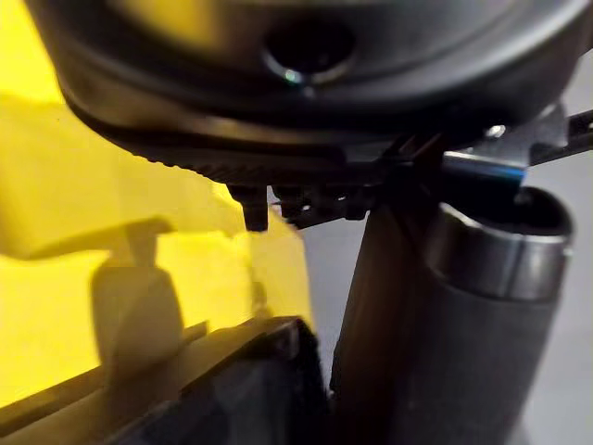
Let me check the distance from the surface at (x=118, y=144) to the surface at (x=366, y=102).
2.2 inches
Can you tell me which is farther away, the surface at (x=366, y=102) or the surface at (x=292, y=322)?
The surface at (x=292, y=322)
Any idea how far the surface at (x=487, y=389) is from the surface at (x=292, y=322)?
5.0 inches
Where along the depth axis is the surface at (x=487, y=389), counting from the camera?
2.5 inches
How far is the surface at (x=440, y=332) from where the picture was taken?
2.5 inches
